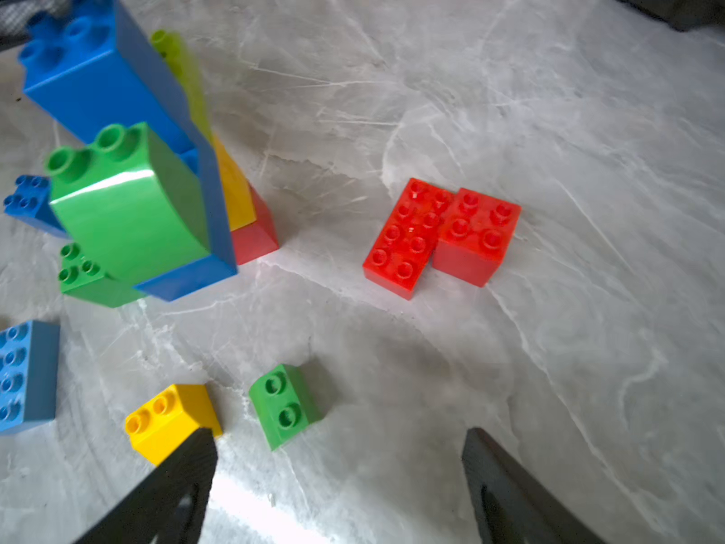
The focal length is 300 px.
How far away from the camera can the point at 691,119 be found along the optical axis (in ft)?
0.684

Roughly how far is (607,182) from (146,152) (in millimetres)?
243

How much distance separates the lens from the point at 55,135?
0.277 meters

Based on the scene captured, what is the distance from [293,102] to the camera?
25.2cm

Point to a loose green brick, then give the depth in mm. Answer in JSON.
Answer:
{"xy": [283, 405], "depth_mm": 150}

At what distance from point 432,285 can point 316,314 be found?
0.074 metres

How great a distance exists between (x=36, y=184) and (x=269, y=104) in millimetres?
181

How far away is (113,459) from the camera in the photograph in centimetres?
17.7

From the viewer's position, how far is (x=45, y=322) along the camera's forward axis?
0.695ft

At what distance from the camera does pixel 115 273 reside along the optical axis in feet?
0.305

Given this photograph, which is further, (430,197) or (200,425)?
(430,197)

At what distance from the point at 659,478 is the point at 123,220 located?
24.0cm

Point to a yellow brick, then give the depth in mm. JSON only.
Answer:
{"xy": [168, 420], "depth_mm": 152}

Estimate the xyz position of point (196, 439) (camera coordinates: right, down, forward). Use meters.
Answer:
(-0.048, 0.044, 0.084)

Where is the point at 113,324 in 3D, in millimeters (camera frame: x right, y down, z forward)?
(-179, 35, 205)

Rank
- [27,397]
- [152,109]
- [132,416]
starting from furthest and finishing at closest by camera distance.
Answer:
[27,397] → [132,416] → [152,109]

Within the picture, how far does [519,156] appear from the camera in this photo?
213 millimetres

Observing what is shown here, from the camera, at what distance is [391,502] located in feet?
0.518
